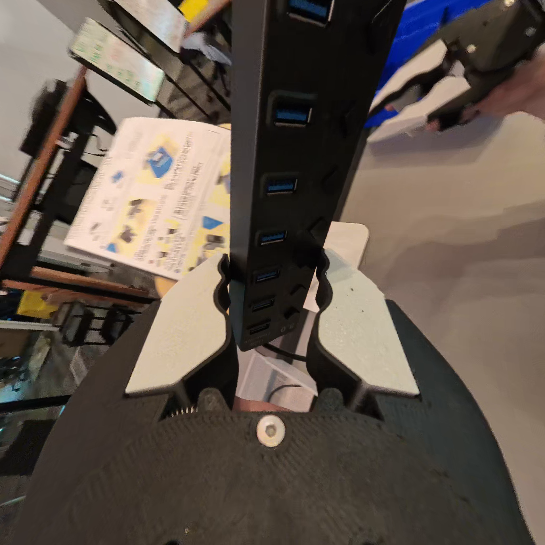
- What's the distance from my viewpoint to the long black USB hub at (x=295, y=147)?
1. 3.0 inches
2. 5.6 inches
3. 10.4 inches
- 1
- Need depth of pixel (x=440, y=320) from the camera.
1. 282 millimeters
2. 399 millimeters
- 2
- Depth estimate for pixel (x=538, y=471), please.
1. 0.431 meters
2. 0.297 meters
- 2
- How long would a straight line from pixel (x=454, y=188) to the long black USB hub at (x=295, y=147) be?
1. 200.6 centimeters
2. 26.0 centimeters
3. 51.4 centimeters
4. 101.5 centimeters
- 3
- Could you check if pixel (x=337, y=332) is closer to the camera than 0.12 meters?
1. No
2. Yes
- 2
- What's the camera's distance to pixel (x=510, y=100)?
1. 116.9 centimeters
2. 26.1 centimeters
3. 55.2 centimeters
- 2
